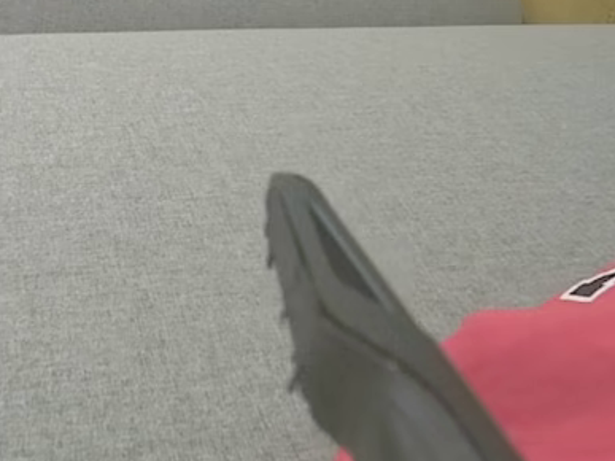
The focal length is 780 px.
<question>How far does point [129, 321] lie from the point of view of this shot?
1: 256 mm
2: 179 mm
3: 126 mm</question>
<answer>1</answer>
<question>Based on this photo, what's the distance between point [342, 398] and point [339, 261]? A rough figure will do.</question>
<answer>16 mm</answer>
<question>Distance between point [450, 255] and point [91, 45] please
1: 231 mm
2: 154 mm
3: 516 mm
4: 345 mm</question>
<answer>1</answer>
